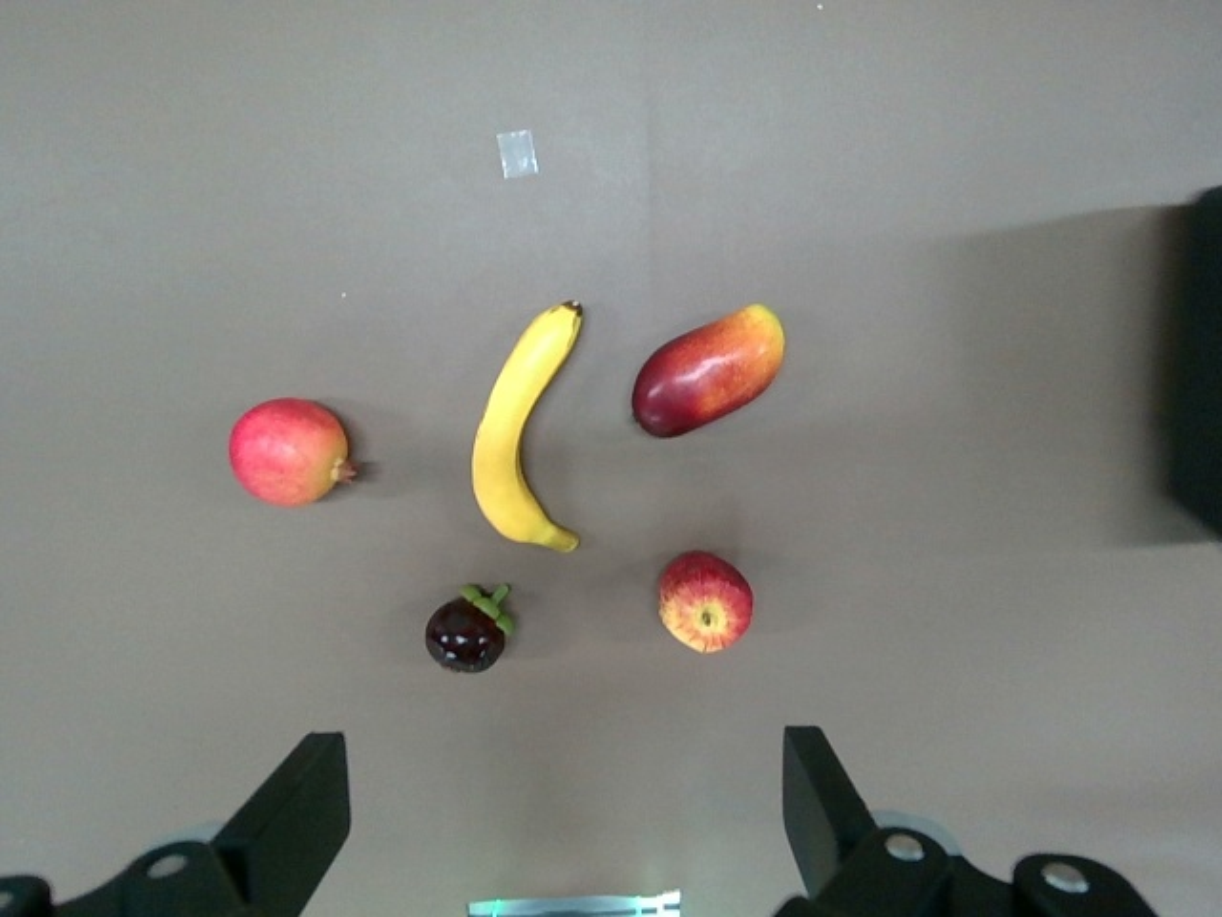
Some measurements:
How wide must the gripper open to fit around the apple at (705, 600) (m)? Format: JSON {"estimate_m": 0.075}
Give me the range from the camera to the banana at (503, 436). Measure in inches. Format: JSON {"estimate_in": 21.2}
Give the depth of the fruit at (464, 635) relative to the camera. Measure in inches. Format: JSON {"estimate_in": 21.9}
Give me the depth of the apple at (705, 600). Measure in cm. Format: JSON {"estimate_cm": 54.0}
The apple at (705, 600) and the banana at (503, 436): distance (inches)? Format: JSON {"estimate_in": 7.5}
